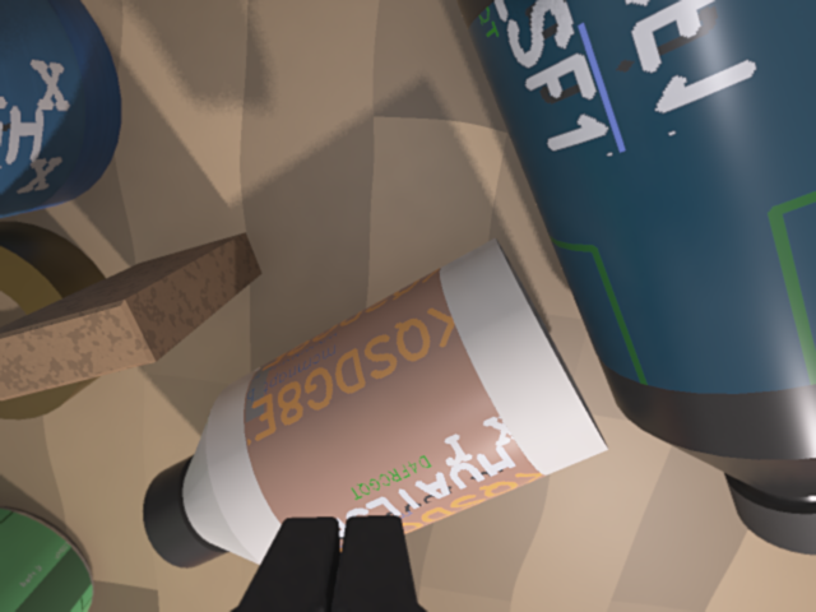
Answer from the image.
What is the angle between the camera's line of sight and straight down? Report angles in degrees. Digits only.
21
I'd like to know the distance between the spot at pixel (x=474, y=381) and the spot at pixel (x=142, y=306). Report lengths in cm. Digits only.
7
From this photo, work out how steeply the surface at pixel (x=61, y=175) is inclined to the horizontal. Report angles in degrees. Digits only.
90
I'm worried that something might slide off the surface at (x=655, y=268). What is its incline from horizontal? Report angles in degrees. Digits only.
43
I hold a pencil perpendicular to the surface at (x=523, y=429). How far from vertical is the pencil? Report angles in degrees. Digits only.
4
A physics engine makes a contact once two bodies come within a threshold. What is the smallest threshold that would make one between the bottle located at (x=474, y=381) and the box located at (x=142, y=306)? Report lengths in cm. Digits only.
2
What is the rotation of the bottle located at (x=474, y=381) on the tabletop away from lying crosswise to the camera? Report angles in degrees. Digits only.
31
